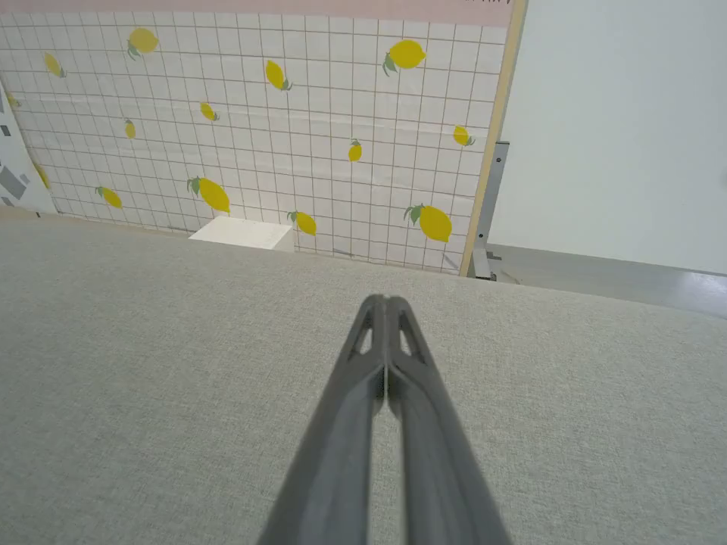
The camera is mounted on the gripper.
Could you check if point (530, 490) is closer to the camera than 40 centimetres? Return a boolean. true
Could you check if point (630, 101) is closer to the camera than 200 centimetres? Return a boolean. true
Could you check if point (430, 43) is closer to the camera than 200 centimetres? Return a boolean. true
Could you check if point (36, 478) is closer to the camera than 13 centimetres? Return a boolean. false
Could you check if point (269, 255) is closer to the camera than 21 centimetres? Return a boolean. false
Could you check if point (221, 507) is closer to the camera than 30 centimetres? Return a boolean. true
